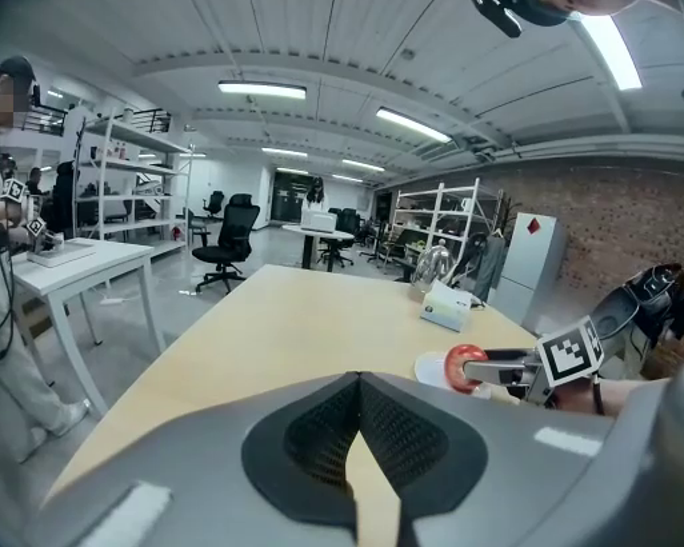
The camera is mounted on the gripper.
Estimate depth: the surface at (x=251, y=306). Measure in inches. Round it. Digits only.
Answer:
20
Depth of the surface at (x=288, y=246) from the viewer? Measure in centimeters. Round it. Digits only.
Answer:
471
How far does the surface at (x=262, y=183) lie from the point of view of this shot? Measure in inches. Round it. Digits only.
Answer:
197
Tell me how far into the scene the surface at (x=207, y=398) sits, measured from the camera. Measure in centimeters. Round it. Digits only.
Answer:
23
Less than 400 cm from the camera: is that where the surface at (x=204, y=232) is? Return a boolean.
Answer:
true
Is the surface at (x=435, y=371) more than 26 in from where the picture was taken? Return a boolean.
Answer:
false
